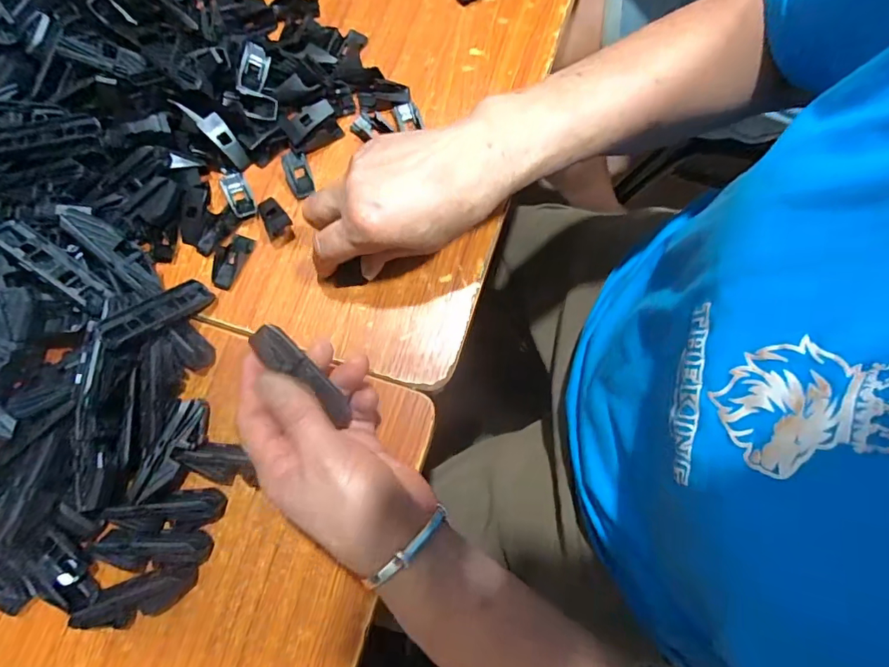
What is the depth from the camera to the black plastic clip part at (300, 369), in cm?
28.8
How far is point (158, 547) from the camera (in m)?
0.292
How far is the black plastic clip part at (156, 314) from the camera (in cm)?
31.9
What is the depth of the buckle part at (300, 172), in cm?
36.2
